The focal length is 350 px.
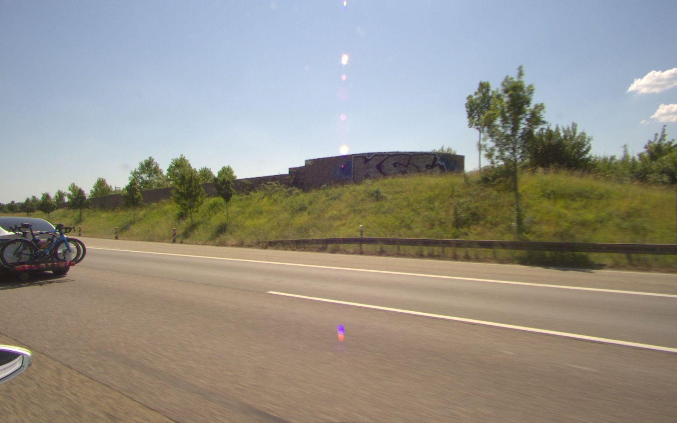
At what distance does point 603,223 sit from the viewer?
1470cm

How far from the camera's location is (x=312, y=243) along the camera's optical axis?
59.4 ft

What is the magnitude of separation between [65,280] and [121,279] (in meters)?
1.39

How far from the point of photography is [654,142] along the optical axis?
74.3 feet

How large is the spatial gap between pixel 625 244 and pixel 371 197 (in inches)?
572

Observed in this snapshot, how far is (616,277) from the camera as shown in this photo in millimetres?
9505

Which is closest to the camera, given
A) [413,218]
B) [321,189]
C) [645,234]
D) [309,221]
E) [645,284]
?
[645,284]

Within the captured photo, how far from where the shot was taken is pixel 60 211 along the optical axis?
75.2m

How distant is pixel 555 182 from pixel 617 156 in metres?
10.4

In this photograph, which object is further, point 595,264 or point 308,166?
point 308,166

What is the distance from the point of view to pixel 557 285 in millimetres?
8292

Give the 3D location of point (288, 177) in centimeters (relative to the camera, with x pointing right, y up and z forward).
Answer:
(-463, 361, 3188)

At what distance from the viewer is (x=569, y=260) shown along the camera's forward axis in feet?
38.7

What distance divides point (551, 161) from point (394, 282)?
20.3 m

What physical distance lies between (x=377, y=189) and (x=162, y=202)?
32249 millimetres

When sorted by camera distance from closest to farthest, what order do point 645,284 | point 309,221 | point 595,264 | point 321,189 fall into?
point 645,284, point 595,264, point 309,221, point 321,189

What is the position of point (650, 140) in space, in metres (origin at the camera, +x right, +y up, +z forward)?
(20.41, 4.89, 22.68)

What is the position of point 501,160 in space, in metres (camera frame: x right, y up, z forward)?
(7.51, 2.57, 16.00)

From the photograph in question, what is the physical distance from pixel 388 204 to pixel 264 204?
39.9 feet

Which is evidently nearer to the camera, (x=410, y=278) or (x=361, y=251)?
(x=410, y=278)

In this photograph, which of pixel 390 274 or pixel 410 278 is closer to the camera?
pixel 410 278

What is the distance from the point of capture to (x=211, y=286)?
804cm

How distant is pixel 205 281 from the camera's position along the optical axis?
8.83m
